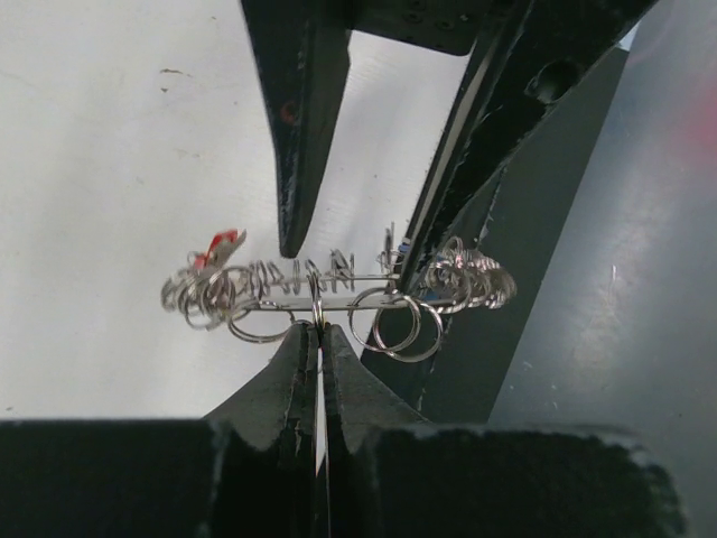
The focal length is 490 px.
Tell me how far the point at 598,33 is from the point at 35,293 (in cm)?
44.6

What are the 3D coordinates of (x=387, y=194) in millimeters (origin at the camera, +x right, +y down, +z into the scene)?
(23, -63, 415)

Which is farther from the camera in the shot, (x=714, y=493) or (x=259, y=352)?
(x=714, y=493)

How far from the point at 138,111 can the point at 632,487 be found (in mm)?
438

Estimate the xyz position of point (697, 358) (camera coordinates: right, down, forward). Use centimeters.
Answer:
(30.5, 8.0, 45.4)

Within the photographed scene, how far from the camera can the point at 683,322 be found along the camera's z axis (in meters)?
0.450

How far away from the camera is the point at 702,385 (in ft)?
1.497

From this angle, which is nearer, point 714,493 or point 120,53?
point 120,53

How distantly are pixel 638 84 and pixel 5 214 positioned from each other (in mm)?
551

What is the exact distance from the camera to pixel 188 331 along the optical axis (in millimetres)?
409

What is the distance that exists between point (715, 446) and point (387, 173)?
1.285 feet

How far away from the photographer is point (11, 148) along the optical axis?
15.17 inches

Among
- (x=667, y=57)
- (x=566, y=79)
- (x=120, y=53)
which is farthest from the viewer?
(x=667, y=57)

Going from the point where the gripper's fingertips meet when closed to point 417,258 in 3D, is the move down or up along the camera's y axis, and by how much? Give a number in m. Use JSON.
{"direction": "up", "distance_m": 0.023}

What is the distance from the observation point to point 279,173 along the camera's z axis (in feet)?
0.440

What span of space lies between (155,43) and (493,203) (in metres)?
0.313

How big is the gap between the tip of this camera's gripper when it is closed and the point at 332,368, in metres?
0.044

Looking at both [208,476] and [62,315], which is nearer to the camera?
[208,476]

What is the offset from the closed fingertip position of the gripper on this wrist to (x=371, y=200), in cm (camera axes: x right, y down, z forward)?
(2.1, -7.8, 26.6)

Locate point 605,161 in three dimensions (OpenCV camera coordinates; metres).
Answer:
(0.213, -0.092, 0.433)

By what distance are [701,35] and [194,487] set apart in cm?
54.9

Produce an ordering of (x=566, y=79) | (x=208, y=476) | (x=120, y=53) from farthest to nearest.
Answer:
(x=120, y=53) → (x=566, y=79) → (x=208, y=476)

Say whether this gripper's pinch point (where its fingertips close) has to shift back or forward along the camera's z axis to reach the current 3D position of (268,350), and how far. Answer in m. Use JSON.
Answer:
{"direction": "forward", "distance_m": 0.268}

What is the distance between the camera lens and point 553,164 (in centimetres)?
42.7

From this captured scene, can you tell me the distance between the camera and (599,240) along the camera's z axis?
43.8 cm

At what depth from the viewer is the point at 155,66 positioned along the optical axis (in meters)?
0.392

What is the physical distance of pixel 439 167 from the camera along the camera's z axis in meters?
0.125
